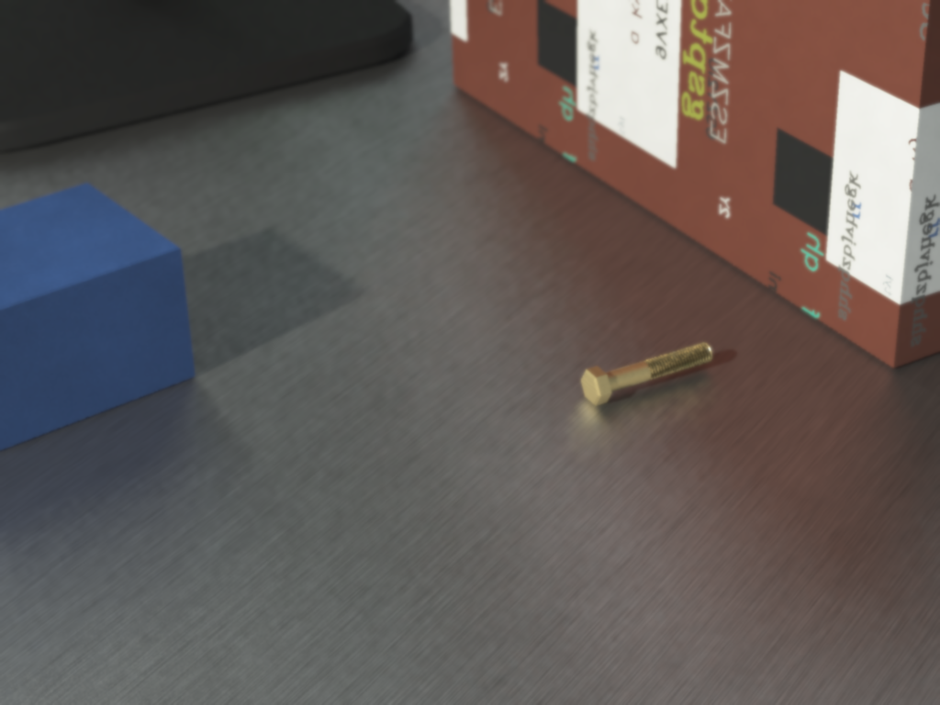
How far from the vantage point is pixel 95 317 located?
0.46m

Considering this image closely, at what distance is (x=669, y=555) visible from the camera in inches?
16.24

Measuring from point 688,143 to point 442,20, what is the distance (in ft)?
0.60

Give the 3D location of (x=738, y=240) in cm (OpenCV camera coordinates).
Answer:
(7.1, -2.9, 51.6)

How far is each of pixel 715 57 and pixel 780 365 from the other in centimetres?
8.4

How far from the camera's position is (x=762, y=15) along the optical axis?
1.575 ft

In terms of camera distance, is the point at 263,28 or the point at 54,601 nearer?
the point at 54,601

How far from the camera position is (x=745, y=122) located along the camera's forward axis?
1.636 ft

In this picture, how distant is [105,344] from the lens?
0.46m

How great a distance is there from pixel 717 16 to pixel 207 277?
0.494 feet

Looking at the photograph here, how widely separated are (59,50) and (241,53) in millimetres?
61

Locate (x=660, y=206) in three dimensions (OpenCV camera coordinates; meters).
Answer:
(0.053, -0.041, 0.545)

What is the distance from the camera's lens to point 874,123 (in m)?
0.46

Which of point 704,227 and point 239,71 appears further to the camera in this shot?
point 239,71

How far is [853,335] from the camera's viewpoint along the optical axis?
19.07 inches

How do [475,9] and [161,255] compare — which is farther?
[475,9]

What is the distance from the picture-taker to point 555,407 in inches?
18.27

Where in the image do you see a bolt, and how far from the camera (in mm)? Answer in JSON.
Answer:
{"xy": [641, 372], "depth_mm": 467}
